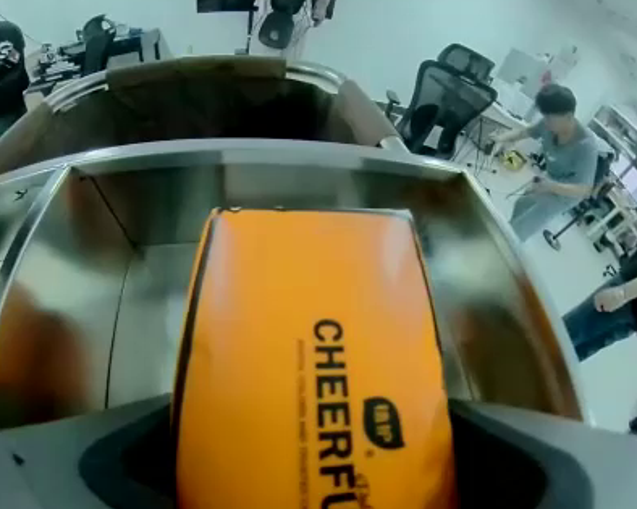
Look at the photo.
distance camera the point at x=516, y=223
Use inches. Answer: 63.1 in
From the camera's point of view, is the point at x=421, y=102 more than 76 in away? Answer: nope
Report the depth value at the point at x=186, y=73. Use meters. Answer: 0.290 m
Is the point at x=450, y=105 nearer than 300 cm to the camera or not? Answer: yep
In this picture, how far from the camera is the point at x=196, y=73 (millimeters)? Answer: 294 mm
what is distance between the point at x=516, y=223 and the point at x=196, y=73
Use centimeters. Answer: 216.1 cm
